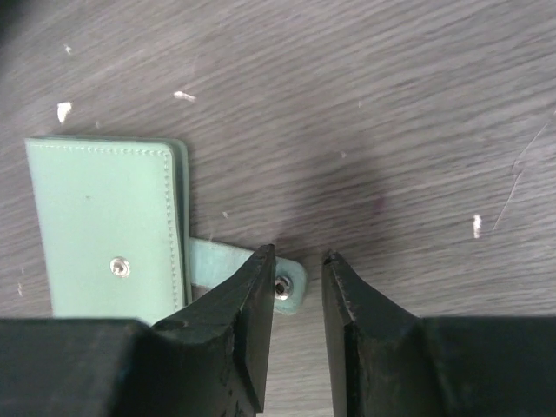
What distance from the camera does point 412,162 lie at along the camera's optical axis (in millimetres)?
130

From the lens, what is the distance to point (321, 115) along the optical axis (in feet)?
0.454

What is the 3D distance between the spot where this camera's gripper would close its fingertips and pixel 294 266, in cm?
0.6

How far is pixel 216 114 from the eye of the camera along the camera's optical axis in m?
0.153

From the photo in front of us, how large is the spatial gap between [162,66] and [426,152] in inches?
4.35

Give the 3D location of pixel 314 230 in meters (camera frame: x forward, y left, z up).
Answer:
(0.148, -0.015, -0.009)

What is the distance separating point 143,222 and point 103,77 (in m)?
0.067

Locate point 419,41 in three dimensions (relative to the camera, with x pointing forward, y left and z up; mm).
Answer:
(122, -47, 56)

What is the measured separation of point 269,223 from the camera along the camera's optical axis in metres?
0.154

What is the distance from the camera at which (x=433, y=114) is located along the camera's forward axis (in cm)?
12.5

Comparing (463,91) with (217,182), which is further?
(217,182)

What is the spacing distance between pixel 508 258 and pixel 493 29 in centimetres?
7.6

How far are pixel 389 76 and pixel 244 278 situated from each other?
83mm

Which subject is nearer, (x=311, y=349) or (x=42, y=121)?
(x=311, y=349)

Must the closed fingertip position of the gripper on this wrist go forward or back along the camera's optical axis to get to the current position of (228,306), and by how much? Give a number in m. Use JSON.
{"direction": "back", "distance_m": 0.060}

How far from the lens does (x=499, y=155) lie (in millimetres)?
120

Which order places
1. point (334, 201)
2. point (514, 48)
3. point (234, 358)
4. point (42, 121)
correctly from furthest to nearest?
point (42, 121)
point (334, 201)
point (514, 48)
point (234, 358)

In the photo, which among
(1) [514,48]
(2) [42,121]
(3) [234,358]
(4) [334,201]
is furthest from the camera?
(2) [42,121]

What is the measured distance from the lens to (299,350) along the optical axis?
0.161 meters

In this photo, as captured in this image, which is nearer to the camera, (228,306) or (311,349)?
(228,306)

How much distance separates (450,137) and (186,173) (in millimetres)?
105

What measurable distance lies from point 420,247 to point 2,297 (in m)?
0.229

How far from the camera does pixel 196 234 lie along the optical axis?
6.61 inches

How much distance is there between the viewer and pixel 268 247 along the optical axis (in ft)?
0.490

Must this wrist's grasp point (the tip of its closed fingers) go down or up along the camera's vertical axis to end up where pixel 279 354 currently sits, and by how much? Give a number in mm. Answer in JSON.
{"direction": "down", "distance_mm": 44}

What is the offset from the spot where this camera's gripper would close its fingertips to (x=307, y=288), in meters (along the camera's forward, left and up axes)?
(0.005, -0.004, -0.013)

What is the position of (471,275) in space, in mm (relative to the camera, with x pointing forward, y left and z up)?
(130, -70, -24)
